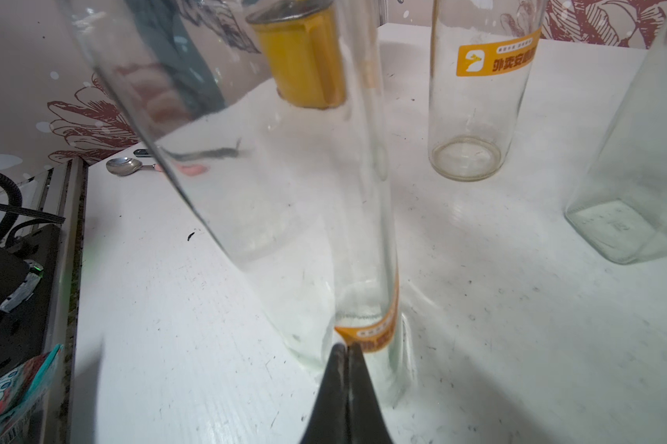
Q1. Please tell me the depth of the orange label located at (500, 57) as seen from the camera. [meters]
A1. 0.178

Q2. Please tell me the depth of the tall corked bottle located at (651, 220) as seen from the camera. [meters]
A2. 0.191

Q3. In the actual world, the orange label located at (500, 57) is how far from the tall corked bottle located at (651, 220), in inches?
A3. 6.2

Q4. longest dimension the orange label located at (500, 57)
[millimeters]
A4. 53

